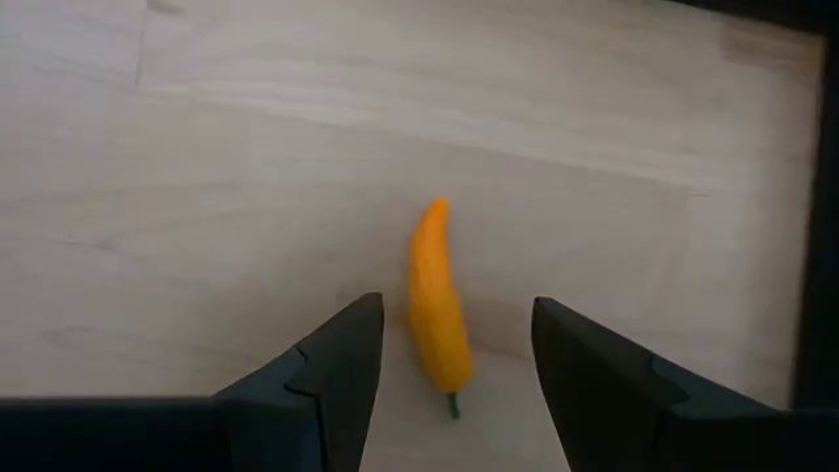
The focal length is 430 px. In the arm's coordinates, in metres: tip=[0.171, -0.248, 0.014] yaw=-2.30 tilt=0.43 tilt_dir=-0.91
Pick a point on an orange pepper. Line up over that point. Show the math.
Orange pepper: at (439, 302)
Where the gripper would land: (457, 307)
Error right in the picture ≈ -0.004 m
Error up in the picture ≈ 0.002 m
Picture right, in the arm's axes = (cos(yaw), sin(yaw)) = (cos(-2.30), sin(-2.30)) = (-0.666, -0.746)
Picture up, in the arm's axes = (-sin(yaw), cos(yaw)) = (0.746, -0.666)
Move = error right × picture right + error up × picture up = -0.004 × (-0.666, -0.746) + 0.002 × (0.746, -0.666) = (0.004, 0.002) m
Target = tip + move = (0.171, -0.248) + (0.004, 0.002) = (0.175, -0.246) m
Distance to move = √(0.004² + 0.002²) = 0.004 m
Lined up before the move (within 0.02 m)? 0.004 < 0.02, so yes
